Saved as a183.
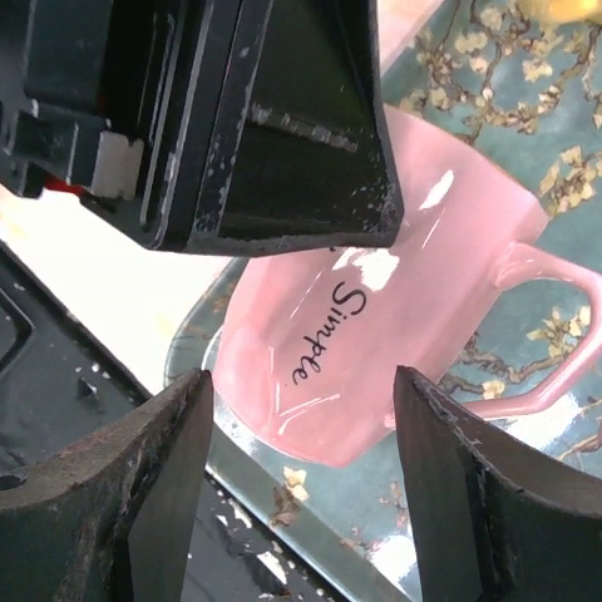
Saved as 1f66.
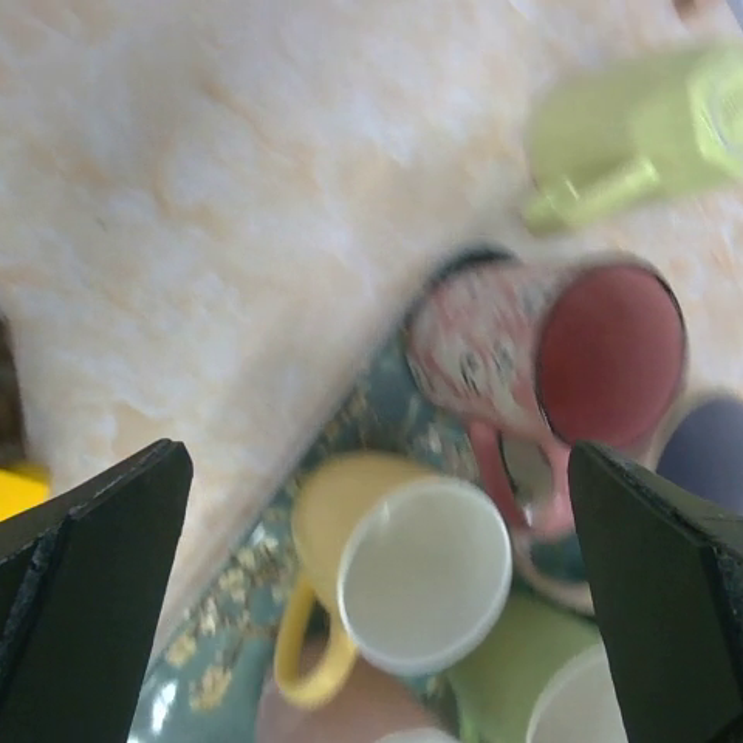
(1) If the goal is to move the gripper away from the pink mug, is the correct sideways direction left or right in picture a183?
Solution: left
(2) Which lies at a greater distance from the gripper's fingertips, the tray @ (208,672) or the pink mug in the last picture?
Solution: the tray
